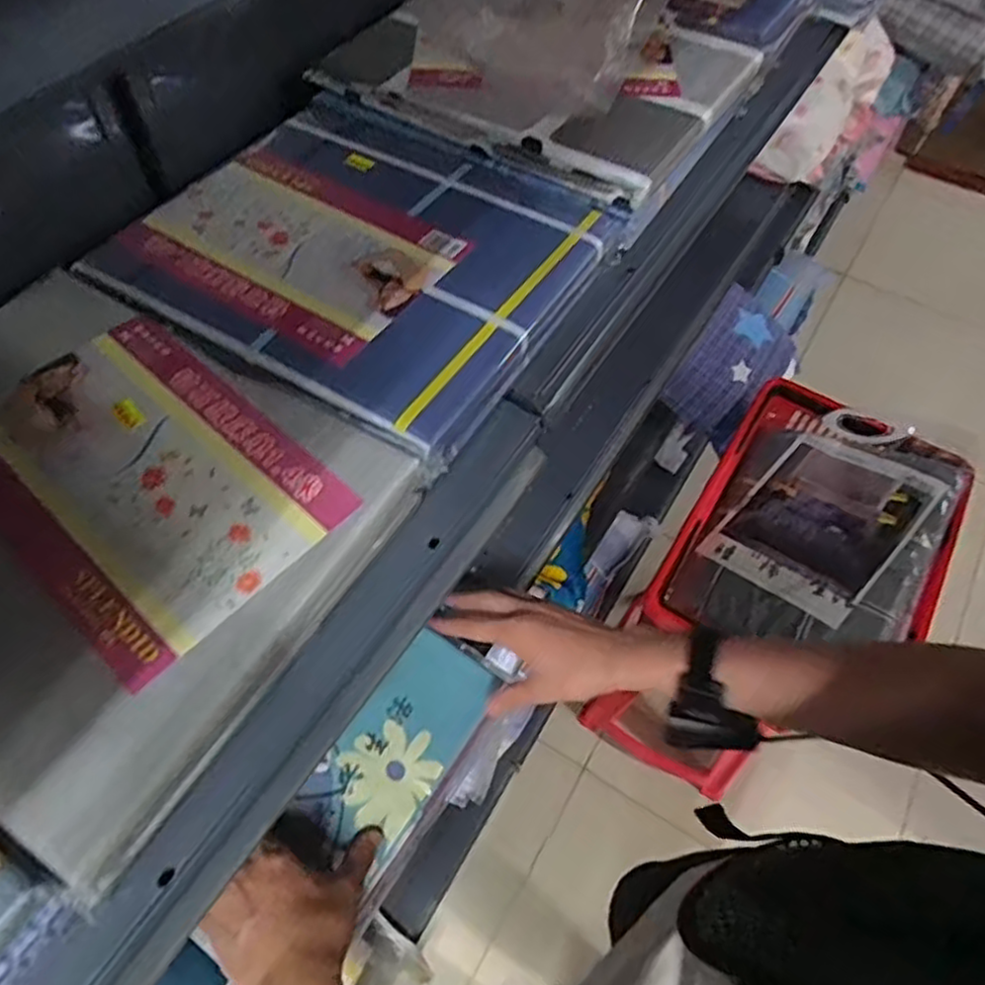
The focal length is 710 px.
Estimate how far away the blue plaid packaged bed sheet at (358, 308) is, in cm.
49.1
